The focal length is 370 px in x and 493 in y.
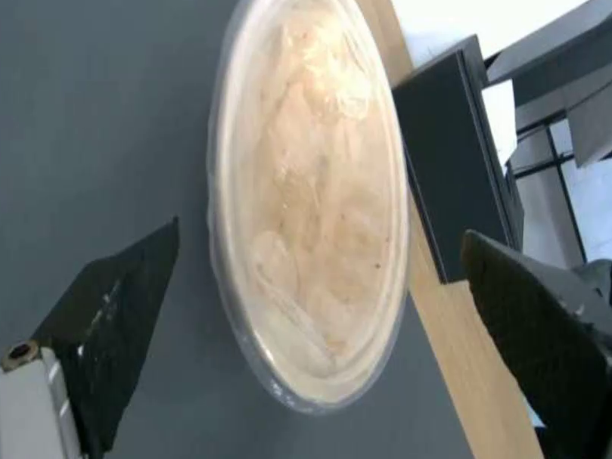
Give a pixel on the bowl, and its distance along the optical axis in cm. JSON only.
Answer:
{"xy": [310, 198], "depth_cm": 25.5}

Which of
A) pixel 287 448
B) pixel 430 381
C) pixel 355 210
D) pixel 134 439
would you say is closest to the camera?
pixel 134 439

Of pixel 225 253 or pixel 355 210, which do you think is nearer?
pixel 225 253

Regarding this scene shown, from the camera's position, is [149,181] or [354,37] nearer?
[149,181]

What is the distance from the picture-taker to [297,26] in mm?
229

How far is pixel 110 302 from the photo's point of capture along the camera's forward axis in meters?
0.086

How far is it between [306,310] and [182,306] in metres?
0.066

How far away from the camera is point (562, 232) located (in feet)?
8.220

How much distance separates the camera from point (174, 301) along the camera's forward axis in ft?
0.614

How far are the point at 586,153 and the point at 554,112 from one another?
97.8 cm

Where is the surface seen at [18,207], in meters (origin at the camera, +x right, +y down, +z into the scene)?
(-0.116, -0.007, 0.142)

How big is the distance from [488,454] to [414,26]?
0.460m

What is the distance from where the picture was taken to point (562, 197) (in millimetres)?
2434

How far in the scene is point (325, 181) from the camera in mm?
263

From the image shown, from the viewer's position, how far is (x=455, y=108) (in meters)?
0.408

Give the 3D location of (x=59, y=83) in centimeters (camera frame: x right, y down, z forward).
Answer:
(-11.3, -5.0, 16.4)

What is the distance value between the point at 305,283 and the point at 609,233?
2734 millimetres

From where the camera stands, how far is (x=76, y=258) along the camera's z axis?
0.156 meters
